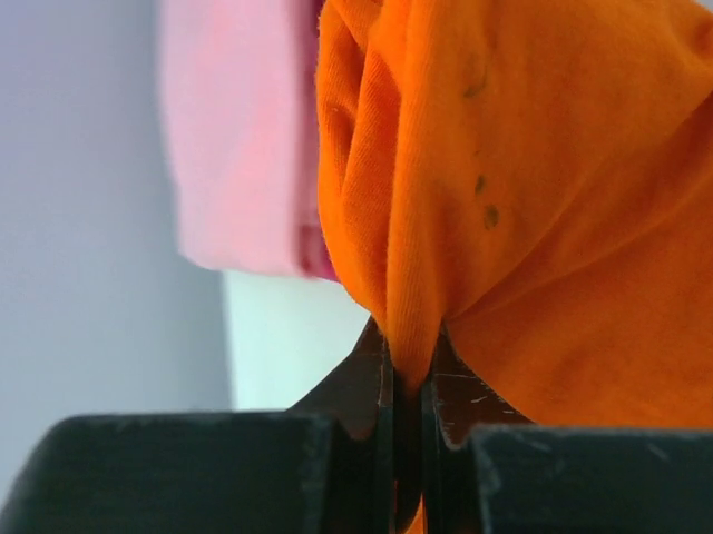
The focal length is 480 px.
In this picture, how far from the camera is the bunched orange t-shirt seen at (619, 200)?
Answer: 0.128m
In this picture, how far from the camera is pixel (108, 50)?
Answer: 0.420m
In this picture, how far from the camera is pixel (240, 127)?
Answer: 0.273m
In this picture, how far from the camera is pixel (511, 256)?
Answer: 0.120m
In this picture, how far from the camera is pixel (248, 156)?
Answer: 0.267m
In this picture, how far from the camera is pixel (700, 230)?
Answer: 0.129m
